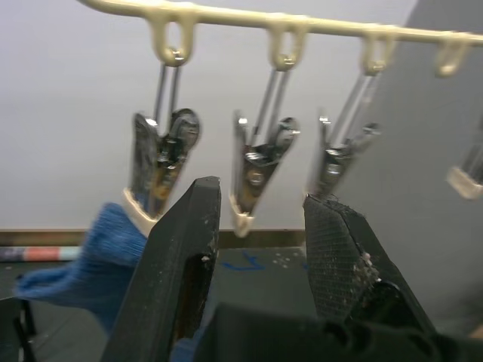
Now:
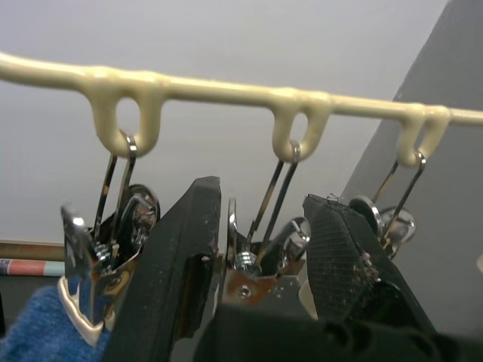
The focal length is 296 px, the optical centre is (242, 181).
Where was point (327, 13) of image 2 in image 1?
out of view
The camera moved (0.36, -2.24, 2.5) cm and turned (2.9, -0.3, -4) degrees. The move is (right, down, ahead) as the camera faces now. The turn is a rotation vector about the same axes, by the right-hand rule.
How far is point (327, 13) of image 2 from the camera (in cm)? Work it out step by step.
Same point in image 1: out of view, so can't triangulate
Depth ≈ 59.5 cm
